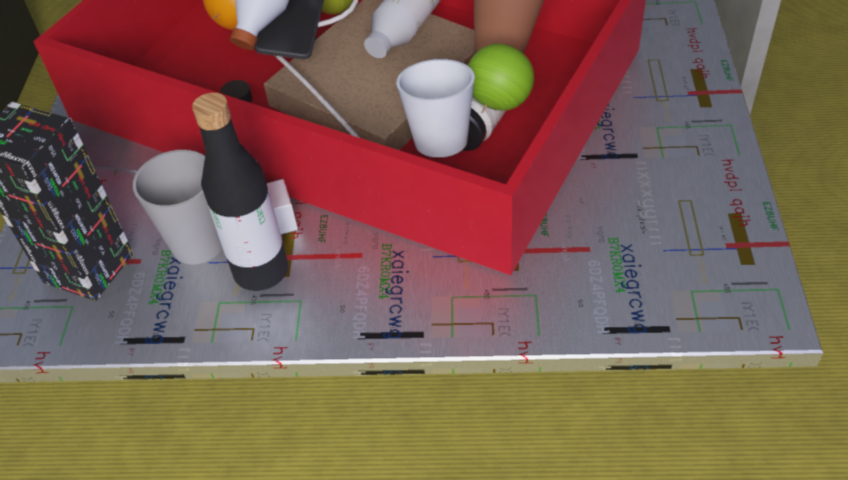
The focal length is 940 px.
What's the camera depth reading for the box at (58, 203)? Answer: ~35.1 inches
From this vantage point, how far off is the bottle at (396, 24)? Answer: ~44.2 inches
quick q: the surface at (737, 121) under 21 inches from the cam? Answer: no
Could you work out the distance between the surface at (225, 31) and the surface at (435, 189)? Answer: ~19.5 inches
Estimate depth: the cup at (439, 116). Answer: ~38.2 inches
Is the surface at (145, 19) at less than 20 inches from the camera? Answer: no
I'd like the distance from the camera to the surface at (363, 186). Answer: ~38.7 inches
